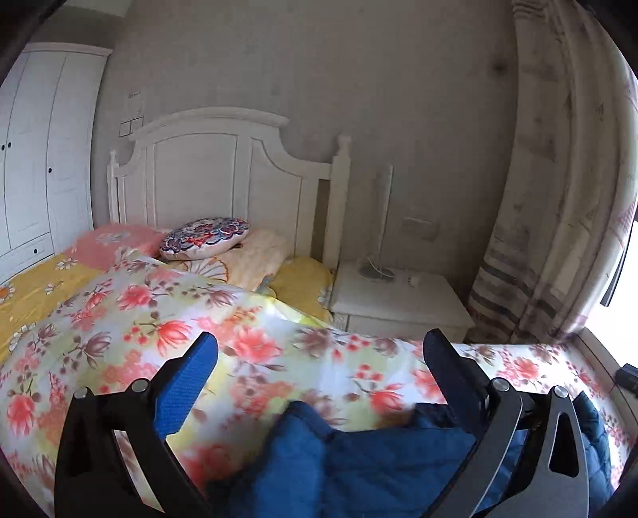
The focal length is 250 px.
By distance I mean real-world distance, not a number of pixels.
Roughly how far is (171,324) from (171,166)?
1108mm

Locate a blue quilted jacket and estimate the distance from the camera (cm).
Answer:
(359, 458), 18.5 cm

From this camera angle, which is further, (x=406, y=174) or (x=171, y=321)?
(x=406, y=174)

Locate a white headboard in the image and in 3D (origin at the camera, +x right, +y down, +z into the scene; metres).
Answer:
[215, 175], at (-0.514, -0.430, 1.064)

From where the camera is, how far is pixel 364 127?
95.5 centimetres

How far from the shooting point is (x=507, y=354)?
1.275ft

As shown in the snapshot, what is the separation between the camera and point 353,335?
17.31 inches

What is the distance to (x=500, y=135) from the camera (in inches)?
32.71

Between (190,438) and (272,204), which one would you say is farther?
(272,204)

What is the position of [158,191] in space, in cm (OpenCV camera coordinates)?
(-89.9, -40.0, 111.0)

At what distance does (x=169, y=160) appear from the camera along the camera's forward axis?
104.3 cm

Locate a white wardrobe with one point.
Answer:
(36,167)

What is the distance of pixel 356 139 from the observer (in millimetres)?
978

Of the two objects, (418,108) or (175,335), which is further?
(418,108)

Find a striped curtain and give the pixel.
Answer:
(550,222)

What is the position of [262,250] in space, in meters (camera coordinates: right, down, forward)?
(-0.234, -0.055, 0.975)

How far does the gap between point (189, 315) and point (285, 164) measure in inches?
34.01

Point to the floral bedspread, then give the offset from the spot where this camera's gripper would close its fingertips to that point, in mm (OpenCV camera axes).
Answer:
(247,342), offset (-119, 93, 240)

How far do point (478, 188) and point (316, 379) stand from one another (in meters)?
1.110

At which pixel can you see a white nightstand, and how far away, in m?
[394, 295], 0.923 m

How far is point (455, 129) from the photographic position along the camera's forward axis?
882mm

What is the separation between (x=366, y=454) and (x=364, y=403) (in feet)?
0.372

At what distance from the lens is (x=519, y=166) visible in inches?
26.60
